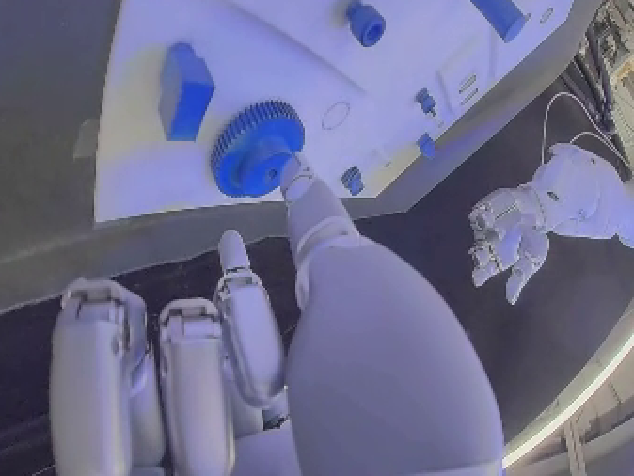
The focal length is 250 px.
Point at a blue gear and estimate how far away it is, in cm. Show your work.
Pixel: (249, 155)
Edge pixels: (226, 194), (285, 103)
Span in pixels = sqrt((285 - 226)**2 + (194 - 103)**2) = 108 px
True span ~ 5.6 cm
Distance = focal length * true span / span in pixels = 250 * 5.6 / 108 = 13.0 cm
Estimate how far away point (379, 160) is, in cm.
29.0
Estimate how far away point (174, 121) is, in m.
0.07
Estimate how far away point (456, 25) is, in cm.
13.0
